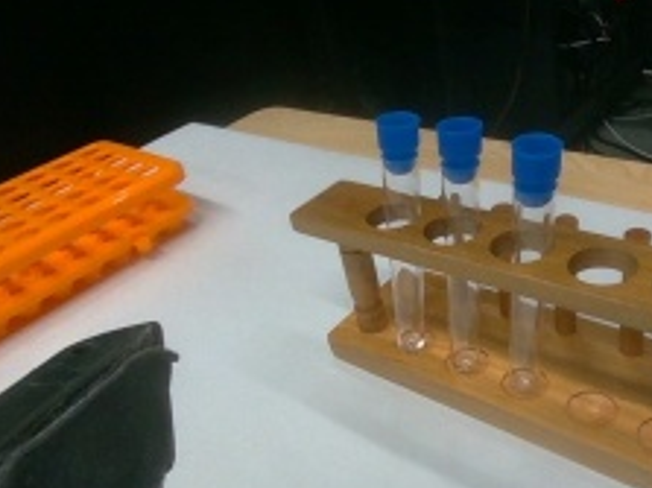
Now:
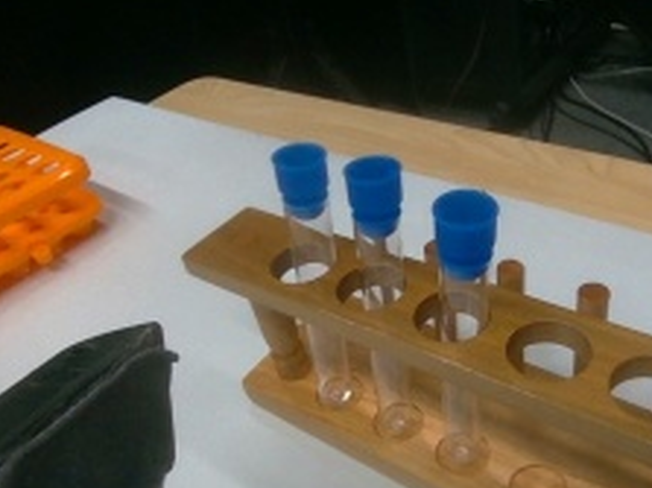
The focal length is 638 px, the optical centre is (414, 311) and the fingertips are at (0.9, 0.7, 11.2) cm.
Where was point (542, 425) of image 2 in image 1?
[593, 360]
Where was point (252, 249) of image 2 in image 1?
[349, 207]
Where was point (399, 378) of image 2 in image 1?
[468, 329]
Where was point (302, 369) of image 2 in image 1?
[381, 323]
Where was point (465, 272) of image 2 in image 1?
[535, 199]
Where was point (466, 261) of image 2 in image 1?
[536, 188]
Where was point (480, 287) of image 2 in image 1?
[543, 226]
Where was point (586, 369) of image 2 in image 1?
[634, 275]
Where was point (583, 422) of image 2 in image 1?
[633, 311]
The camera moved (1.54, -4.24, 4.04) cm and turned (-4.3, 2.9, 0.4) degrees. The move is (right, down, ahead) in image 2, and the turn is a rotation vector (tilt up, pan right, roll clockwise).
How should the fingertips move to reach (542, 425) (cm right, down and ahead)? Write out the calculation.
Match in image 1: (593, 360)
Lens distortion: small
Corrected for the turn = (593, 360) rotated by (4.3, -2.9, -0.4) degrees = (558, 311)
Disparity in y = 311 - 425 = -114 px
Pixels from centre = 311 - 311 = 0 px
Depth = (focal length × move down - pixels from centre × move ahead) / disparity = (638 × (-4.24) - 0 × 4.04) / (-114) = (-2705.12 - 0) / (-114) = -2705.12 / (-114) = 23.7 cm
Right of the camera = (x - centre x) × depth / focal length = (542 - 414) × 23.7 / 638 = 4.8 cm
Down from the camera = (y - centre y) × depth / focal length = (425 - 311) × 23.7 / 638 = 4.2 cm
From the fingertips = (right, down, depth) - fingertips = (4.8, 4.2, 23.7) - (0.9, 0.7, 11.2) = (3.9, 3.5, 12.5) cm
Is that point where the fingertips would close? no
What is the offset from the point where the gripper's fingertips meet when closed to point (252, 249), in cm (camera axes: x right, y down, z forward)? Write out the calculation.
Match in image 1: (349, 207)
Lens distortion: small
Corrected for the turn = (349, 207) rotated by (4.3, -2.9, -0.4) degrees = (314, 157)
Disparity in y = 157 - 249 = -92 px
Pixels from centre = 157 - 311 = -154 px
Depth = (focal length × move down - pixels from centre × move ahead) / disparity = (638 × (-4.24) - (-154) × 4.04) / (-92) = (-2705.12 - (-622.16)) / (-92) = -2082.96 / (-92) = 22.6 cm
Right of the camera = (x - centre x) × depth / focal length = (252 - 414) × 22.6 / 638 = -5.7 cm
Down from the camera = (y - centre y) × depth / focal length = (249 - 311) × 22.6 / 638 = -2.2 cm
From the fingertips = (right, down, depth) - fingertips = (-5.7, -2.2, 22.6) - (0.9, 0.7, 11.2) = (-6.6, -2.9, 11.4) cm
Is that point where the fingertips would close? no
